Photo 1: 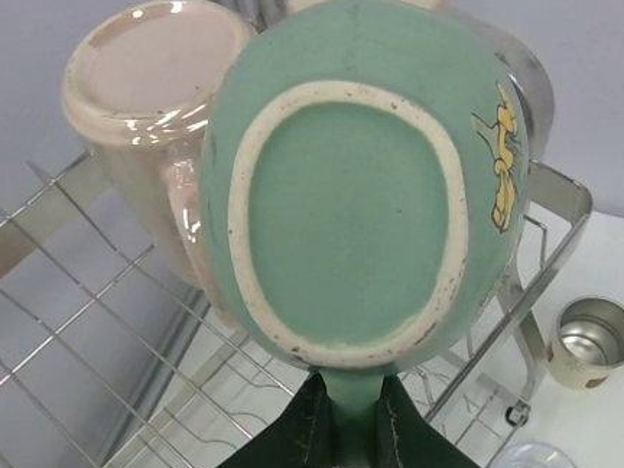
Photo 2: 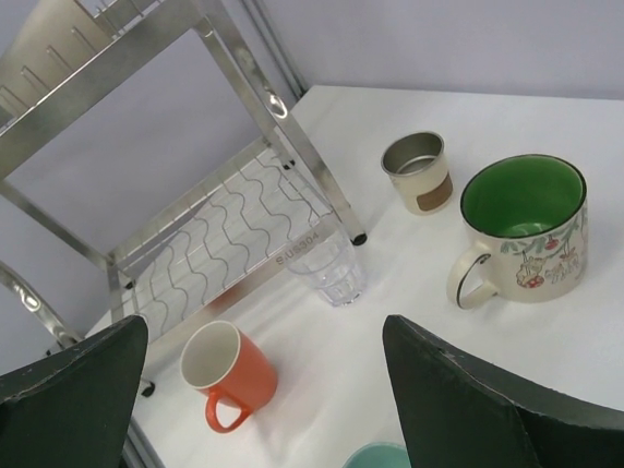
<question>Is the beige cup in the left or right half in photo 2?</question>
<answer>right</answer>
